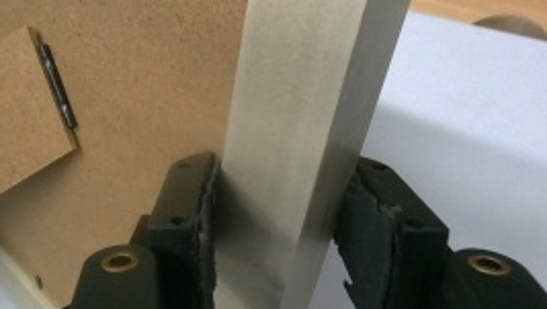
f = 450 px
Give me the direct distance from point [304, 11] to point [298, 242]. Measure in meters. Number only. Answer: 0.043
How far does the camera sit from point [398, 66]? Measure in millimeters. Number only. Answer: 281
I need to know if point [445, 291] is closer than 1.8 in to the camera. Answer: no
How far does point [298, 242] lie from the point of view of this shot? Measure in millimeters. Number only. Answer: 89
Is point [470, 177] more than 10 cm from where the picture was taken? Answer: yes
